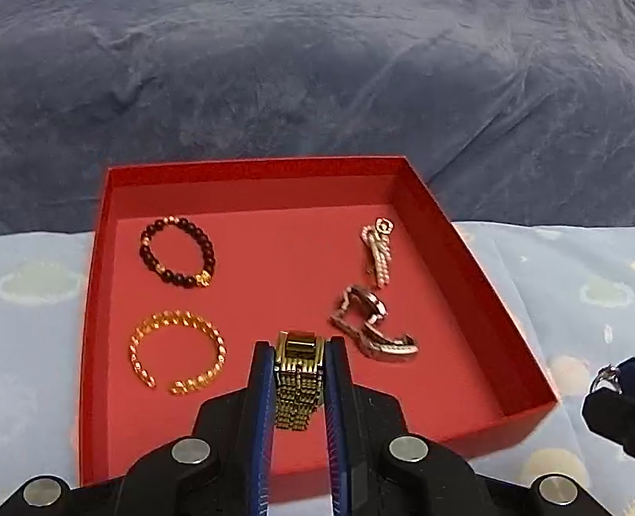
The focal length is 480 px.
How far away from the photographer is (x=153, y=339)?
0.289 meters

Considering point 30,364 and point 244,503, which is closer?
point 244,503

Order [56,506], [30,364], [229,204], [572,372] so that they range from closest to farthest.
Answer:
[56,506] < [30,364] < [572,372] < [229,204]

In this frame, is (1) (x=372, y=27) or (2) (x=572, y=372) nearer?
(2) (x=572, y=372)

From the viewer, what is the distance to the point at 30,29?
657 mm

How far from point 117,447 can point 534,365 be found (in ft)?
0.766

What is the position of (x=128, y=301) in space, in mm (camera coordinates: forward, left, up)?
(307, 126, -30)

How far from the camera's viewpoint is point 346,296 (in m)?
0.320

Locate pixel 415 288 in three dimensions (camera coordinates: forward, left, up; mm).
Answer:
(351, -72, -23)

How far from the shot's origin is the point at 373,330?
0.308 metres

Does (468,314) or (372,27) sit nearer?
(468,314)

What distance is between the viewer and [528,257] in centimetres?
38.6

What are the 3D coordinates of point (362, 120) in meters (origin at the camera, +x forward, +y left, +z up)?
(0.781, -0.075, 0.227)

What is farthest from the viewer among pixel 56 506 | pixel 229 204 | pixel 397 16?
pixel 397 16

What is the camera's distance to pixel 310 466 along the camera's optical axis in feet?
0.644

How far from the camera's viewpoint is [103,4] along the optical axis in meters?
0.763

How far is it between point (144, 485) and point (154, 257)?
282 millimetres

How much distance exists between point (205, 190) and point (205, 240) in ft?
0.137

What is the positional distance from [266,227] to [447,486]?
1.060ft

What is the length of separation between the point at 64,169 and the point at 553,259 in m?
0.743

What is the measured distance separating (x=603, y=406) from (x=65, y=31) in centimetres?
85.2

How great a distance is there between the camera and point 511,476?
24.9 cm

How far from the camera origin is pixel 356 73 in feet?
2.451
